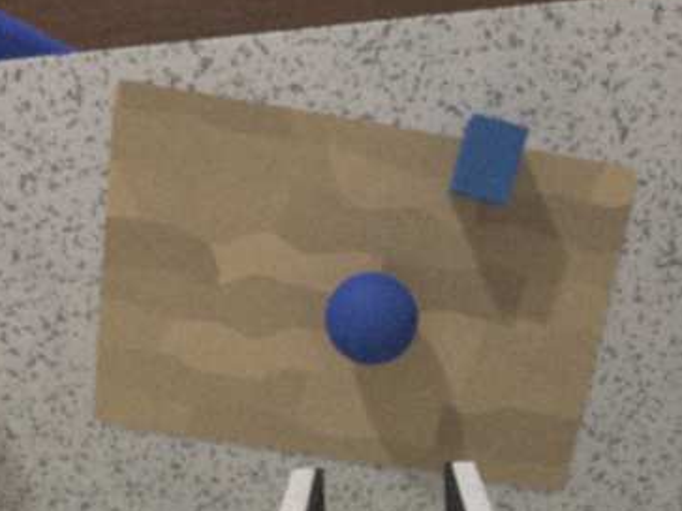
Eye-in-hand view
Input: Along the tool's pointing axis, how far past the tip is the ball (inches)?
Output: 10.0 inches.
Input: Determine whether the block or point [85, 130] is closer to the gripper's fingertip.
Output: The block.
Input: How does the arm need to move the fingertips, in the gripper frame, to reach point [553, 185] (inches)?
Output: 5.1 inches right, 3.4 inches up, 12.5 inches forward.
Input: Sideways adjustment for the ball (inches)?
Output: 0.2 inches left.
